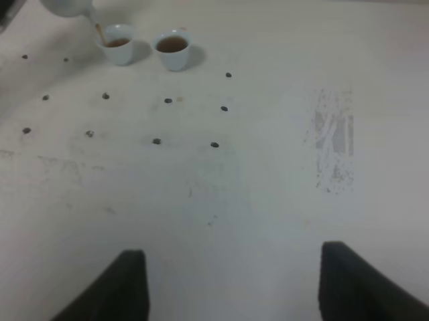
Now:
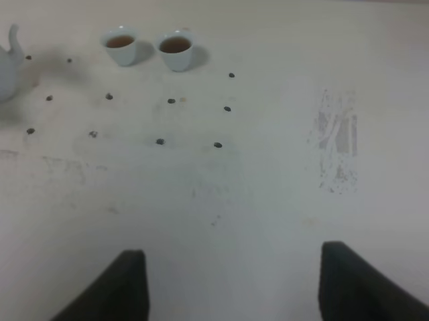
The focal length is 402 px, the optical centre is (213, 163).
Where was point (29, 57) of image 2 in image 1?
[25, 57]
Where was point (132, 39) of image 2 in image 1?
[128, 39]
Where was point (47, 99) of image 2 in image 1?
[43, 98]
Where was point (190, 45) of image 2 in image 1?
[187, 45]
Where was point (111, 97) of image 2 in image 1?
[108, 96]
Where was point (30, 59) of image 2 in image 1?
[26, 58]
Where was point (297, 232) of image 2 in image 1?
[293, 232]
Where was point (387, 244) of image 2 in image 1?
[383, 244]
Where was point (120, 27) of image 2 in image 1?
[117, 26]
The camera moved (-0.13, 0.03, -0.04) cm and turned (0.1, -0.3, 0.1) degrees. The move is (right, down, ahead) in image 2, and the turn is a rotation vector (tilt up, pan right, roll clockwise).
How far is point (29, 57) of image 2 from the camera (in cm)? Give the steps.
Match in image 1: (25, 57)
Lens distortion: small
Without the rotation = (25, 57) rotated by (-0.1, 0.3, -0.1) degrees = (27, 58)
Parallax in x = 27 - 29 = -2 px, too small to triangulate
Depth: about 62.9 cm
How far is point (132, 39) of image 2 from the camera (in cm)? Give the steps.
Match in image 1: (128, 39)
Lens distortion: small
Without the rotation = (128, 39) rotated by (-0.1, 0.3, -0.1) degrees = (130, 40)
Parallax in x = 130 - 132 = -2 px, too small to triangulate
Depth: about 58.2 cm
